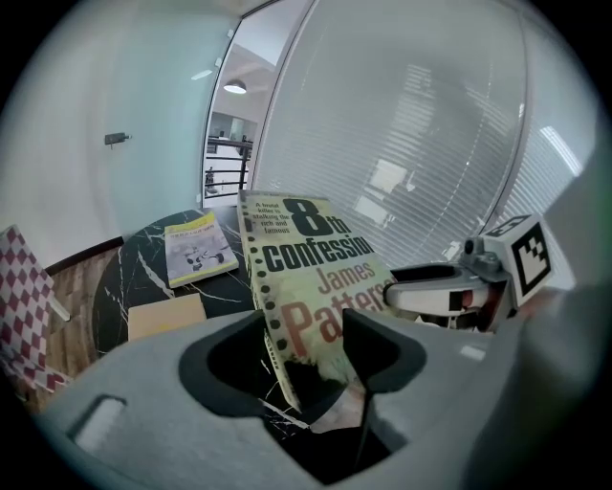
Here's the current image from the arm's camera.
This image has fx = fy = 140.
Camera-to-paperback at (307, 288) range? Round it. Reply in plain English.
=> The paperback at (307, 288) has a depth from the camera of 4 in.
Measure the straight-line distance from the paperback at (307, 288) to the spot at pixel (423, 143). Round it. Reply in plain English.
=> Measured point to point, the paperback at (307, 288) and the spot at pixel (423, 143) are 23 in apart.
Any idea how far the spot at pixel (268, 135) is from the spot at pixel (338, 330)? Round it. Reply in plain English.
=> The distance of the spot at pixel (268, 135) from the spot at pixel (338, 330) is about 35 in.
Quick one: depth of the spot at pixel (366, 136)? Round it. Reply in plain English.
=> The camera's distance to the spot at pixel (366, 136) comes out to 18 in.
Can you tell how far the spot at pixel (423, 143) is from the camera? Round it. Reply in plain English.
=> Along the camera's viewing axis, the spot at pixel (423, 143) is 14 in out.
Which one is deeper in the image, the spot at pixel (193, 183) or the spot at pixel (296, 293)? Reply in plain English.
=> Of the spot at pixel (296, 293) and the spot at pixel (193, 183), the more remote from the camera is the spot at pixel (193, 183).
